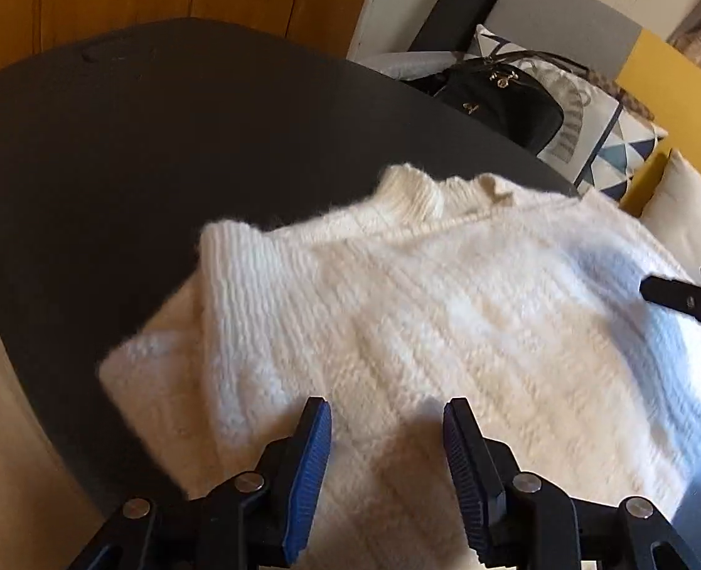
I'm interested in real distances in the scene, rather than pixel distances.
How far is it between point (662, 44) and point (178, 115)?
1032mm

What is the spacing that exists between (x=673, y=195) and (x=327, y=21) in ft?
3.677

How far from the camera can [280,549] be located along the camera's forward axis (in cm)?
6.0

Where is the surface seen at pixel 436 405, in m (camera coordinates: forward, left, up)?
(0.122, -0.028, -0.040)

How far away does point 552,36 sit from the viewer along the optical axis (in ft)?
2.273

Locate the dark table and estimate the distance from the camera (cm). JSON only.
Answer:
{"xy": [139, 156], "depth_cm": 25.0}

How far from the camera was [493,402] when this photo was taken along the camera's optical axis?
0.420ft

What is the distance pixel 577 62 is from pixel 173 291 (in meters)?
0.949

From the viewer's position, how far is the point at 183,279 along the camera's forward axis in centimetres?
18.7

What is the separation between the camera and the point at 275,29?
3.027 feet

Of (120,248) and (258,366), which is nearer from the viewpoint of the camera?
(258,366)

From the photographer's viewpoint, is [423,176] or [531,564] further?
[423,176]

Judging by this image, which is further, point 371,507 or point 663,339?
point 663,339

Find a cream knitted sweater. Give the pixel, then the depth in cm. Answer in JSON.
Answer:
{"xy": [440, 332], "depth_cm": 14.5}

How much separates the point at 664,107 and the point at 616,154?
0.740ft

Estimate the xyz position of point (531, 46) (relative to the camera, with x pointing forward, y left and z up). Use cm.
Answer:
(72.4, -41.3, 58.0)

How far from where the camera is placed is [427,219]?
220 millimetres

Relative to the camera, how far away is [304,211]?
9.60 inches

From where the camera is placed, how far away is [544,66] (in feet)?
2.197
